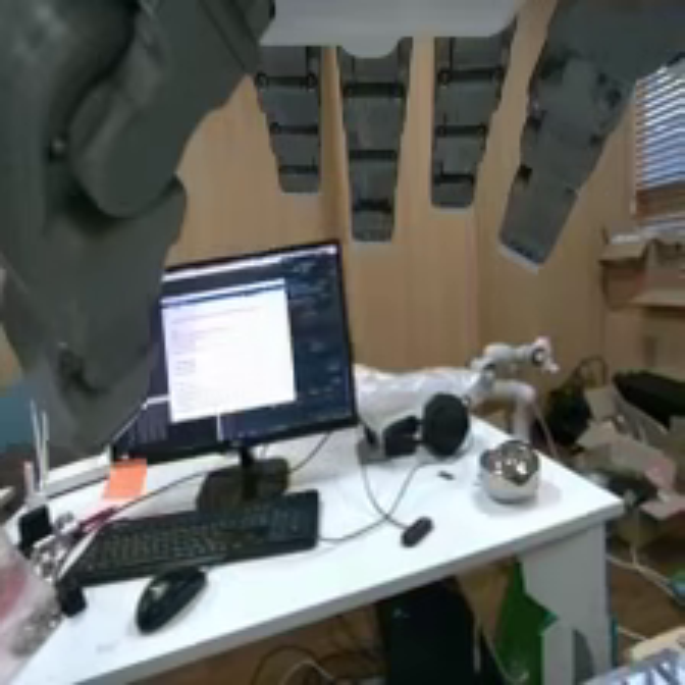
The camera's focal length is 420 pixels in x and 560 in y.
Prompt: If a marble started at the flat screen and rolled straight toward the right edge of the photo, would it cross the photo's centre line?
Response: yes

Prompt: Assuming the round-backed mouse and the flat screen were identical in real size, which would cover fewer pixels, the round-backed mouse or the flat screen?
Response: the flat screen

